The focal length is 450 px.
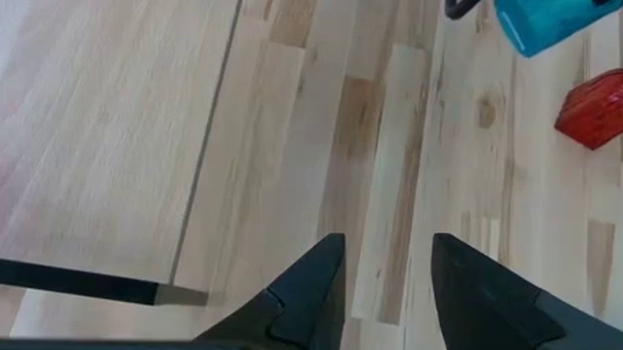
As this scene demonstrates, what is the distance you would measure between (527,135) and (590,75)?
4.59 inches

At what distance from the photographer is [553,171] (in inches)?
17.36

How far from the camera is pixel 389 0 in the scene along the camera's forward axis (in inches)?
18.91

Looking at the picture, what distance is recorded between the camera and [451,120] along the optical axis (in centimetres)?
44.8

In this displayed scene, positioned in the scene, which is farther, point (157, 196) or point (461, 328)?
point (157, 196)

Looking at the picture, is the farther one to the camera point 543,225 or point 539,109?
point 539,109

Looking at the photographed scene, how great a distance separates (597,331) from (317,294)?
41mm

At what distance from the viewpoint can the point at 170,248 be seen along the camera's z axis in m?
0.255

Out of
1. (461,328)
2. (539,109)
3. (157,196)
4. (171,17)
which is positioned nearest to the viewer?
(461,328)

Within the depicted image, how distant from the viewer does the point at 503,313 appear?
6.5 centimetres

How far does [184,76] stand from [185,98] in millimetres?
15

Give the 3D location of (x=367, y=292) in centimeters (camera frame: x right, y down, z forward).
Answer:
(5.1, 10.6, 39.9)

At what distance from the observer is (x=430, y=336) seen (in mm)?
392

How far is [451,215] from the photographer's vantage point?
422 mm

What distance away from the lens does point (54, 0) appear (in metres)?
0.290

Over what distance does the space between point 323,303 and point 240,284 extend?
13.33 inches

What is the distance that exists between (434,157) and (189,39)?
25.7 centimetres

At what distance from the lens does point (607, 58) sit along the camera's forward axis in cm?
48.2

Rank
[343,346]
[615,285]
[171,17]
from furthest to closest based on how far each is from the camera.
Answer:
1. [615,285]
2. [343,346]
3. [171,17]

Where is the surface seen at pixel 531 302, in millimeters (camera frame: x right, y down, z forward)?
(35, 20, 67)

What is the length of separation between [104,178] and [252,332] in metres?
0.229

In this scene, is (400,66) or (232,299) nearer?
(232,299)

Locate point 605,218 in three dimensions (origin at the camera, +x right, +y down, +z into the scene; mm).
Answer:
(303, 45, 431)
